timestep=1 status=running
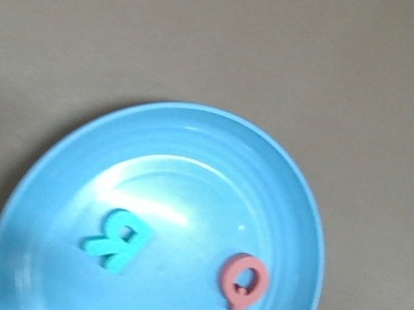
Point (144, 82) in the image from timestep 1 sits twenty-seven centimetres from the camera.
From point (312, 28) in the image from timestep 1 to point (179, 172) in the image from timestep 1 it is twelve centimetres.
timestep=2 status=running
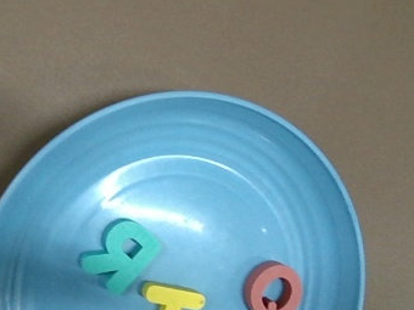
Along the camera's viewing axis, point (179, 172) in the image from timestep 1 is twenty-seven centimetres out.
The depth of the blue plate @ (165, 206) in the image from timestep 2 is twenty-three centimetres.
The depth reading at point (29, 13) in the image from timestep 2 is twenty-one centimetres.
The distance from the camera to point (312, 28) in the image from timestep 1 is thirty-one centimetres.
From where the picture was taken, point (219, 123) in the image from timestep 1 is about twenty-six centimetres away.
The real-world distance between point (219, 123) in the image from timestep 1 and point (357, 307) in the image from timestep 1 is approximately eighteen centimetres.
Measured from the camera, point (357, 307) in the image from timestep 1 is thirty-four centimetres away.
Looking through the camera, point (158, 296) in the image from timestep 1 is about twenty-seven centimetres away.
